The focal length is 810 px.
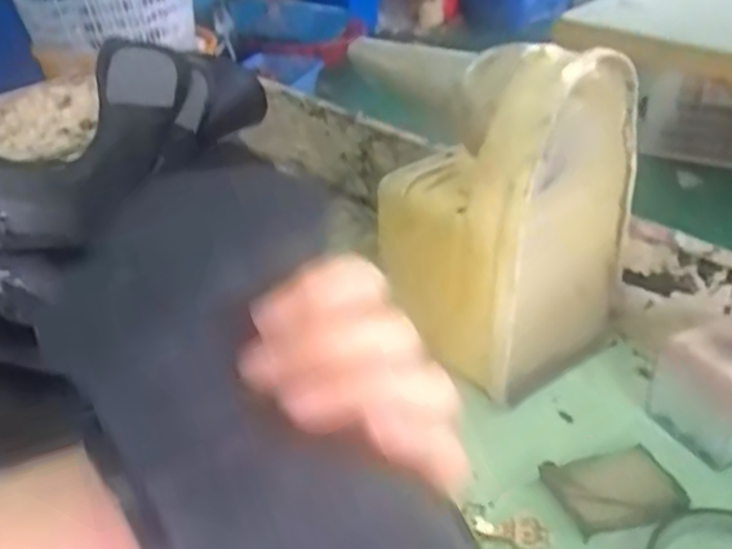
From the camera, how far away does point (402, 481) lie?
0.740 ft

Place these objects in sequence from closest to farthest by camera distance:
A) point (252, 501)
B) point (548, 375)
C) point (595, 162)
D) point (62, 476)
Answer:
point (252, 501) → point (62, 476) → point (595, 162) → point (548, 375)

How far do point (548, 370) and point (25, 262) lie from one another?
1.088 feet

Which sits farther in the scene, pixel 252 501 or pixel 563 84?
pixel 563 84

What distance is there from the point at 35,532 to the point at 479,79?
0.34 metres

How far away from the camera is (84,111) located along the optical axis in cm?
78.7

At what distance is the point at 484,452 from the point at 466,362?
5.8 cm

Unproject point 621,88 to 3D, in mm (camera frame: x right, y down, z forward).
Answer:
(138, -102, 457)

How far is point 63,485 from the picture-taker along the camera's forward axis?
23.7 centimetres

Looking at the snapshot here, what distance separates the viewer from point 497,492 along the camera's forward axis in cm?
45.7

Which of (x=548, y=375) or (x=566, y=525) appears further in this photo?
(x=548, y=375)

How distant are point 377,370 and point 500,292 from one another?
0.25m

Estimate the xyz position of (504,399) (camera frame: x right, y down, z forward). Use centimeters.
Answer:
(8.4, 7.7, 51.5)

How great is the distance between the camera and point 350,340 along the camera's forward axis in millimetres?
235

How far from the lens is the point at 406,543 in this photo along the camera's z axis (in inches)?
8.99

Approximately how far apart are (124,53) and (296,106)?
296 mm

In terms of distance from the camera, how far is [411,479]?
0.744ft

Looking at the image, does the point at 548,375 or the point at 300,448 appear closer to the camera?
the point at 300,448

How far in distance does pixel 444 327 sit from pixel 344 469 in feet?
1.00

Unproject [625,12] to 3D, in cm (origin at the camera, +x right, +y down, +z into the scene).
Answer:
(43.4, -44.3, 141.1)

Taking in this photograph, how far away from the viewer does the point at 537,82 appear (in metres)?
0.42

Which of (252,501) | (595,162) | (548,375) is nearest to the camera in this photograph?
(252,501)

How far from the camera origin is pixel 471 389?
512 mm
